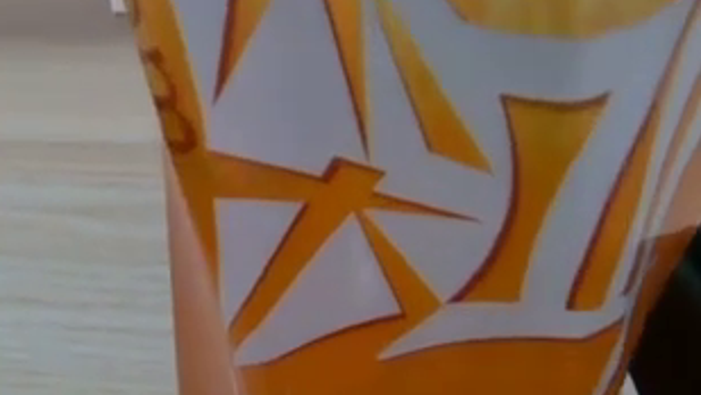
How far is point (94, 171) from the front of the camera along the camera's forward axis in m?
0.255

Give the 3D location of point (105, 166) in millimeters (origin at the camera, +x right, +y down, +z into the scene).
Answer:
(-89, -11, 258)

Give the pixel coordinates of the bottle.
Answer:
[407, 253]

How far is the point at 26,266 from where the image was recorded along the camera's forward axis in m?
0.215

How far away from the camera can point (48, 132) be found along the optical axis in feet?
0.903

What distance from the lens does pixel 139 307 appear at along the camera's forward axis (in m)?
0.205

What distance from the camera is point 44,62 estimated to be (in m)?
0.322

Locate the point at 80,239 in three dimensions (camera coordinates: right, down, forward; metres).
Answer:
(-0.087, 0.014, 0.226)

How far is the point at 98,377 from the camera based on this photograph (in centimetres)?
18.4

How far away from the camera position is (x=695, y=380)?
0.095m

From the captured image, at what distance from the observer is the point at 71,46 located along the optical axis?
335 mm
